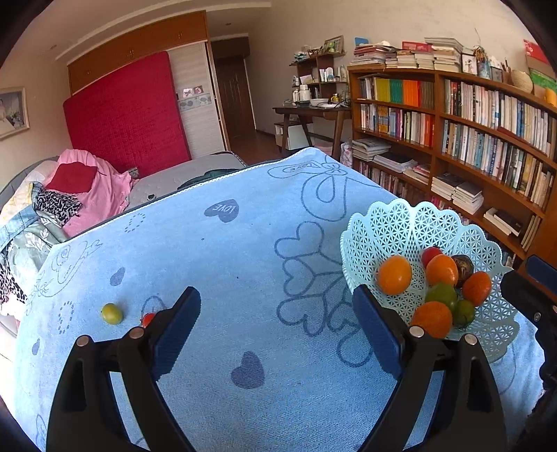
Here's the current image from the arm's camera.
Input: Tell me the distance from the viewpoint to point (229,82). Roughly is fine.
Output: 4.3 m
Input: Estimate how far from the lens point (302,63) is. Roughly is fine.
Output: 2.0 m
Input: Is point (302,88) farther from the camera than point (364,104)?
Output: yep
Input: Need depth of point (201,353) from the camera. Roughly is fine.
Output: 0.2 m
Input: How far apart are point (410,268) and point (201,353) in real space, point to point? Roughly is fine.
Output: 0.2 m
Input: how far apart point (361,386) and point (302,63)
Roughly is fine.
Output: 2.8 m
